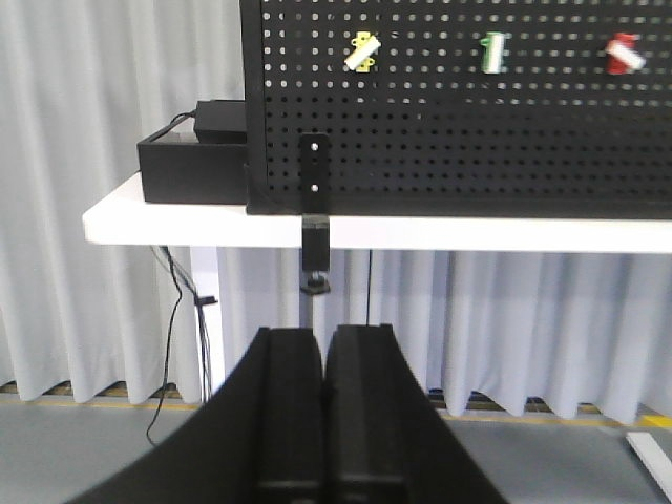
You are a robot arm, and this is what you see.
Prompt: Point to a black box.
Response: (194,173)

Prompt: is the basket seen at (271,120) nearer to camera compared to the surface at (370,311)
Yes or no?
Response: No basket visible

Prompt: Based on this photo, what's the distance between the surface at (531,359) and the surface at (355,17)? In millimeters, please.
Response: 1242mm

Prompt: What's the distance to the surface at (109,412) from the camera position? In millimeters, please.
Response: 1492mm

